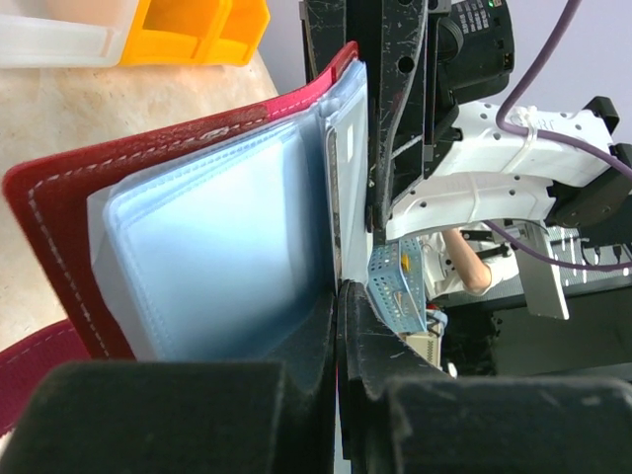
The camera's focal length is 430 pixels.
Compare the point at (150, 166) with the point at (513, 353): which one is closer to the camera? The point at (150, 166).
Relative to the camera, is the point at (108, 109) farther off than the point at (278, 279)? Yes.
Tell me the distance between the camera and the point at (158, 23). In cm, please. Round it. 42 cm.
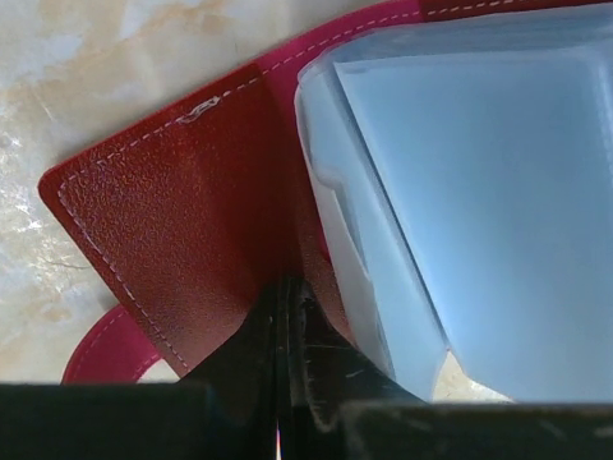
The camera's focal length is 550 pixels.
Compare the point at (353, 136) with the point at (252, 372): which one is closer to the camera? The point at (252, 372).
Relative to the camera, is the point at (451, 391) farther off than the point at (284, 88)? Yes.
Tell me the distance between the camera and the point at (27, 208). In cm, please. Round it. 13 cm.
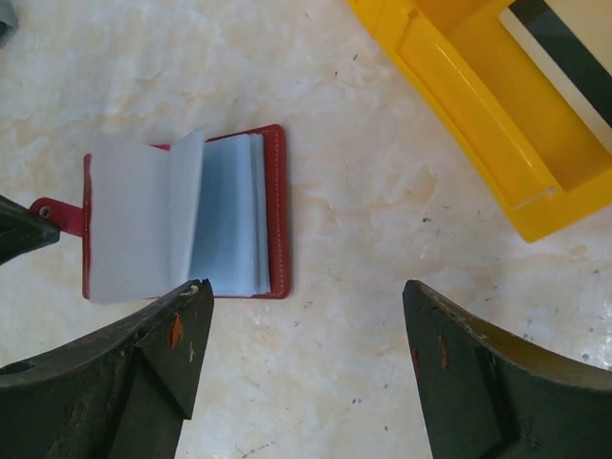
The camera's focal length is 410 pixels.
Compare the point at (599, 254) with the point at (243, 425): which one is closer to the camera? The point at (599, 254).
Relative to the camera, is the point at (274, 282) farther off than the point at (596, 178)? Yes.
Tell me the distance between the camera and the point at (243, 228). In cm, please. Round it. 23 cm.
